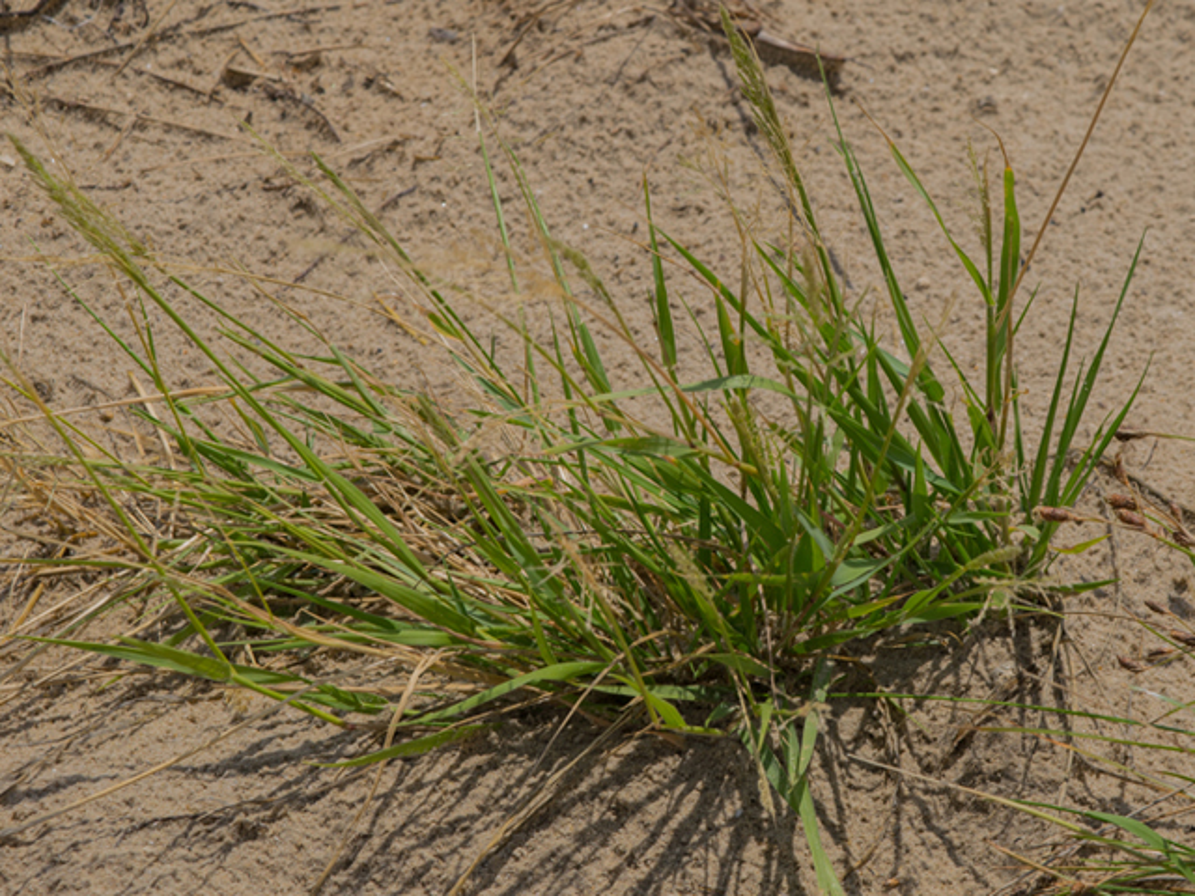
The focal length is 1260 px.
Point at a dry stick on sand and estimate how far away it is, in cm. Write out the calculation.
Position in the image: (140, 118)
Opposite edges: (42, 98), (239, 139)
Apparent size = sqrt((239 - 42)^2 + (139 - 98)^2) = 201 px
Actual size: about 10.0 cm
Depth = focal length * actual size / apparent size = 1260 * 10.0 / 201 = 62.7 cm
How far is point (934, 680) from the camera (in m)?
0.423
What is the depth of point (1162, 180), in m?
0.548
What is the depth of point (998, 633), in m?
0.429
